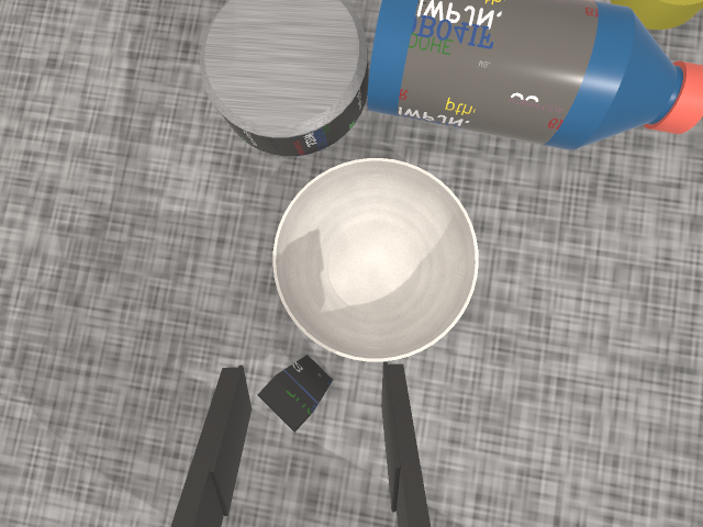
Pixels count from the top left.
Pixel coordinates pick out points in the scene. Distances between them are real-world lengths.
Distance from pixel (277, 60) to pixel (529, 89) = 12 cm
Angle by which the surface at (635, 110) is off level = 59 deg
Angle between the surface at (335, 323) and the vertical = 38 deg
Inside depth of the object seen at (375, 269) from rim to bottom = 4 cm
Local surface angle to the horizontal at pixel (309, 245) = 50 deg
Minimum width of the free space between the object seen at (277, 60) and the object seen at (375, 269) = 3 cm
